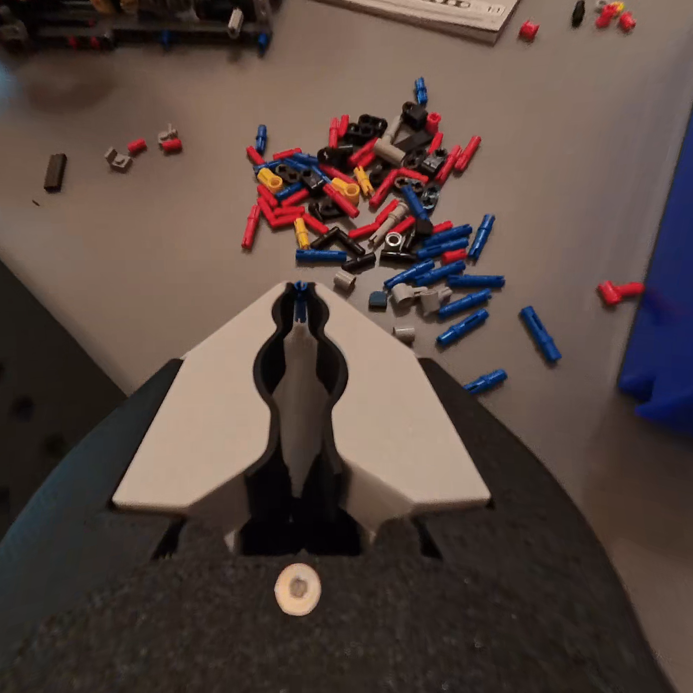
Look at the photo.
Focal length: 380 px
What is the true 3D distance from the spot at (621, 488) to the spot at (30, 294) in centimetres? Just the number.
25.9
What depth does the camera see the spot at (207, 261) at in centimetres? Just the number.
17.9
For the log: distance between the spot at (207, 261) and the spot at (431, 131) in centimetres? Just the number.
13.7
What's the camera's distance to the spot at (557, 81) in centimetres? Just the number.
21.9
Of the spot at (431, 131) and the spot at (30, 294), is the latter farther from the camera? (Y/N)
N.
